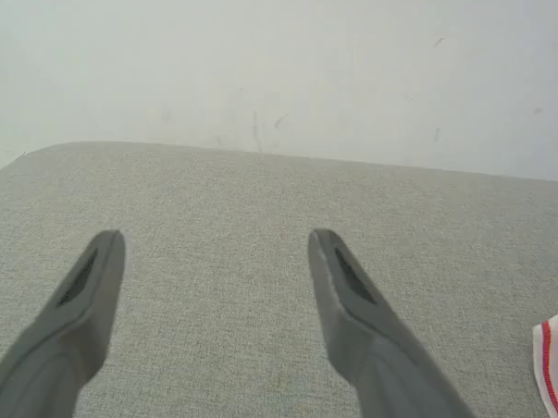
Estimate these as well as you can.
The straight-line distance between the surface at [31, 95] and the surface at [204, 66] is 30.3 cm.
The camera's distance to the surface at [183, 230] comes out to 37.3 cm.
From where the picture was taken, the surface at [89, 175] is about 46.9 cm away.
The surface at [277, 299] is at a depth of 30.8 cm.
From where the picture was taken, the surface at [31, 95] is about 70.7 cm away.
